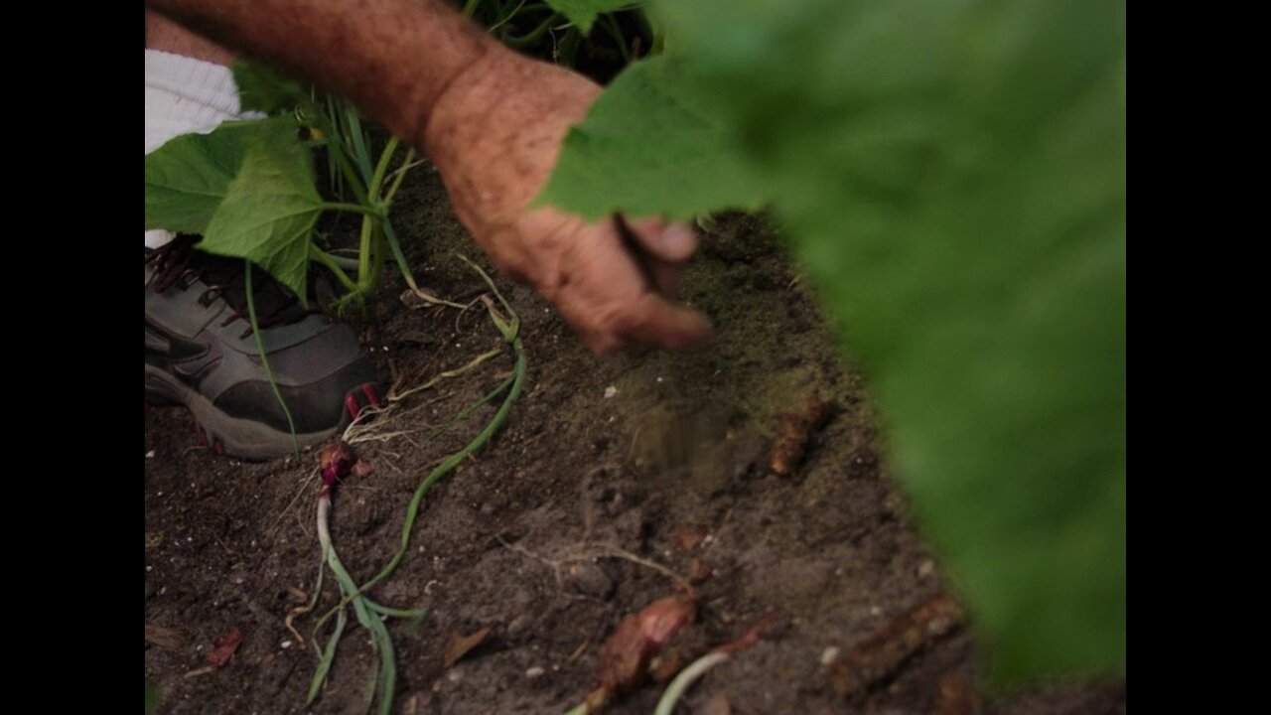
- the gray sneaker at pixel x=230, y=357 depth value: 0.897 m
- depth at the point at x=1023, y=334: 0.432 m
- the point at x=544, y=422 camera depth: 0.789 m
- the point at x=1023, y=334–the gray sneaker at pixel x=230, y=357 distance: 0.556 m
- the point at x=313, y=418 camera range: 0.866 m
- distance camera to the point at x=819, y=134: 0.438 m
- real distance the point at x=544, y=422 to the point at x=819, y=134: 0.372 m
